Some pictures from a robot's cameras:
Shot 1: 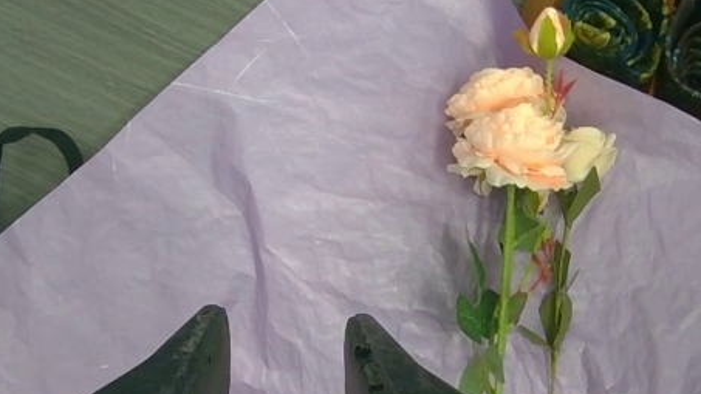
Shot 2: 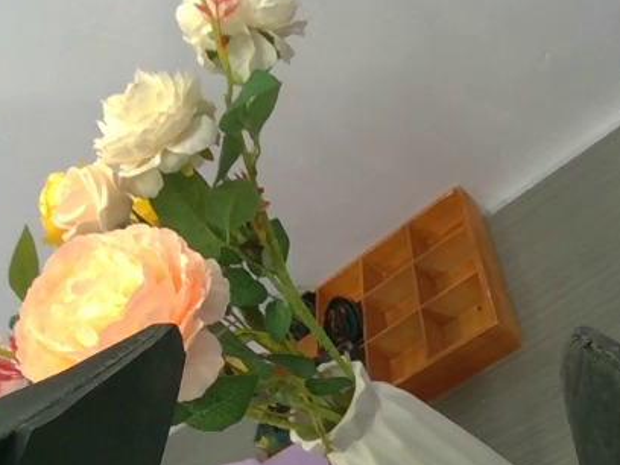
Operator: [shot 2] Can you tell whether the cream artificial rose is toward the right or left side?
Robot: left
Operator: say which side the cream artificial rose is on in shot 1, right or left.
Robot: right
